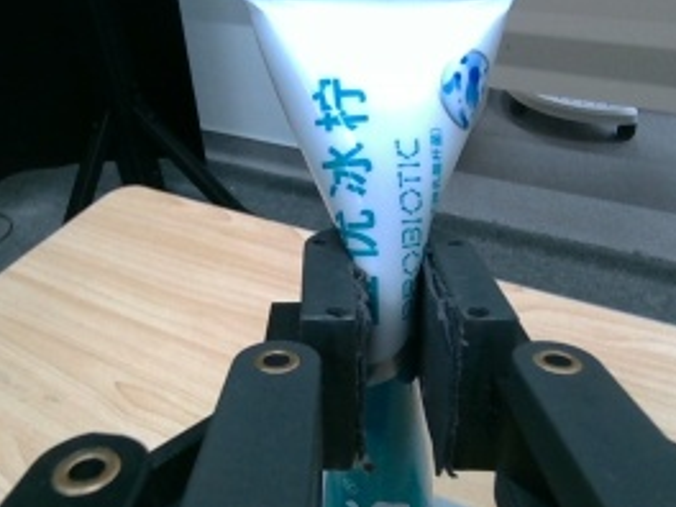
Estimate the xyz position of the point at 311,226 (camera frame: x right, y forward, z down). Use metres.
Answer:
(-0.069, 1.447, -0.070)

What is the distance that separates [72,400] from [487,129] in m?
1.663

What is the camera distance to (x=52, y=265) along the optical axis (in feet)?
1.427

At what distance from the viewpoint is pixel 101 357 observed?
0.362m

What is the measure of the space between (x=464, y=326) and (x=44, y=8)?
1553 millimetres

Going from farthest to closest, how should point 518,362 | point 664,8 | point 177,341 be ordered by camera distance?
point 664,8 > point 177,341 > point 518,362

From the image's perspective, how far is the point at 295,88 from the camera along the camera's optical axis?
8.4 cm

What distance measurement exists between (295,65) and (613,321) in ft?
1.142

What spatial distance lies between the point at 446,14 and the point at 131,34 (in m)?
1.341

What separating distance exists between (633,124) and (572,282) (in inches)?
29.76

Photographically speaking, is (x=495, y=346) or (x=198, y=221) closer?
(x=495, y=346)

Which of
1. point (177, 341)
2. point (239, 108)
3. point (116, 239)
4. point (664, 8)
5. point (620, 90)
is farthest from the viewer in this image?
point (239, 108)

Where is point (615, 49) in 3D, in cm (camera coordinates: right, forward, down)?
(57.3, 113.3, -42.0)

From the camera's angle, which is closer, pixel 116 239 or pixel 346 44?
pixel 346 44

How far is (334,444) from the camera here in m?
0.081

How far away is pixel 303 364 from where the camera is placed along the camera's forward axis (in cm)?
7.0

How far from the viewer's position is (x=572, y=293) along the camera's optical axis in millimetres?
1224

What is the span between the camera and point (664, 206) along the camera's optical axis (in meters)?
1.441

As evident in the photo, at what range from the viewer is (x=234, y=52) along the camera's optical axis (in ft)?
4.847

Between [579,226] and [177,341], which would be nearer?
[177,341]

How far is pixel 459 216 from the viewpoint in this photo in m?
1.447

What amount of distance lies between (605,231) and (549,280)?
24.8 centimetres

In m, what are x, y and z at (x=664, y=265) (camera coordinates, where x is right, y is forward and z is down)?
(0.747, 1.273, 0.026)
